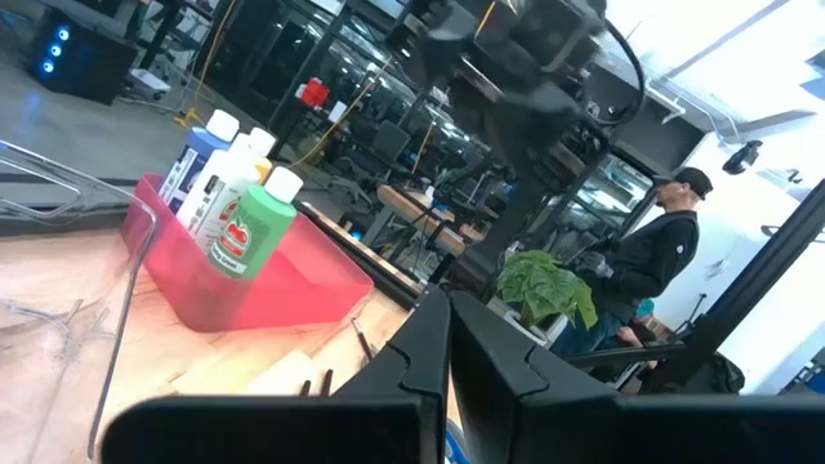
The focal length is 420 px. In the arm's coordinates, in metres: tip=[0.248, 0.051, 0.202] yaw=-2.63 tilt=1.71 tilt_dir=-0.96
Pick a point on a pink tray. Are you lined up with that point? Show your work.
Pink tray: at (299, 291)
Where the gripper would land, going straight down: below the image
Error right in the image ≈ -0.055 m
Error up in the image ≈ 0.327 m
Image right, in the arm's axes = (cos(yaw), sin(yaw)) = (cos(-2.63), sin(-2.63)) = (-0.872, -0.490)
Image up, in the arm's axes = (-sin(yaw), cos(yaw)) = (0.490, -0.872)
Move = error right × image right + error up × image up = -0.055 × (-0.872, -0.490) + 0.327 × (0.490, -0.872) = (0.208, -0.258) m
New position = tip + move = (0.248, 0.051) + (0.208, -0.258) = (0.456, -0.207) m
Length of the move = √(0.208² + (-0.258)²) = 0.331 m
Lined up (within 0.02 m)? 0.331 ≥ 0.02, so no
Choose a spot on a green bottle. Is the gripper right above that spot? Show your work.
Green bottle: at (262, 218)
Where the gripper would land, going straight down: below the image
Error right in the image ≈ -0.114 m
Error up in the image ≈ 0.259 m
Image right, in the arm's axes = (cos(yaw), sin(yaw)) = (cos(-2.63), sin(-2.63)) = (-0.872, -0.490)
Image up, in the arm's axes = (-sin(yaw), cos(yaw)) = (0.490, -0.872)
Move = error right × image right + error up × image up = -0.114 × (-0.872, -0.490) + 0.259 × (0.490, -0.872) = (0.226, -0.170) m
New position = tip + move = (0.248, 0.051) + (0.226, -0.170) = (0.474, -0.119) m
Length of the move = √(0.226² + (-0.170)²) = 0.283 m
Lined up (within 0.02 m)? 0.283 ≥ 0.02, so no
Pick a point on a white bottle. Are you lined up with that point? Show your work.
White bottle: at (230, 174)
Where the gripper would land, going straight down: below the image
Error right in the image ≈ -0.167 m
Error up in the image ≈ 0.290 m
Image right, in the arm's axes = (cos(yaw), sin(yaw)) = (cos(-2.63), sin(-2.63)) = (-0.872, -0.490)
Image up, in the arm's axes = (-sin(yaw), cos(yaw)) = (0.490, -0.872)
Move = error right × image right + error up × image up = -0.167 × (-0.872, -0.490) + 0.290 × (0.490, -0.872) = (0.288, -0.171) m
New position = tip + move = (0.248, 0.051) + (0.288, -0.171) = (0.536, -0.120) m
Length of the move = √(0.288² + (-0.171)²) = 0.335 m
Lined up (within 0.02 m)? 0.335 ≥ 0.02, so no
